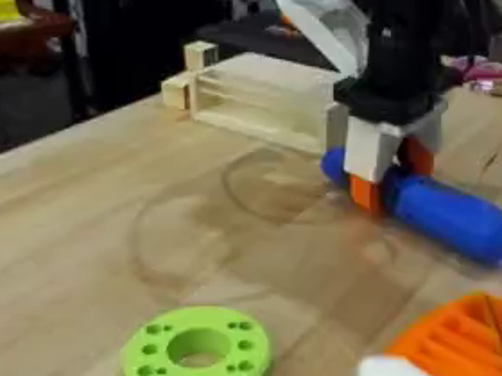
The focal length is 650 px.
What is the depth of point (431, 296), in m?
0.482
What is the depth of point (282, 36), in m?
0.841
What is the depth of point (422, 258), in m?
0.524
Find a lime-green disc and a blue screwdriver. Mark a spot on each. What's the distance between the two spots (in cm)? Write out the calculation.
Lime-green disc: at (196, 355), depth ≈ 41.2 cm
Blue screwdriver: at (450, 215), depth ≈ 51.7 cm
Offset in the image plane ≈ 20.5 cm
Depth offset = 51.7 - 41.2 = 10.5 cm
Distance = sqrt(offset in the image plane^2 + depth offset^2) = sqrt(20.5^2 + 10.5^2) = 23.0 cm
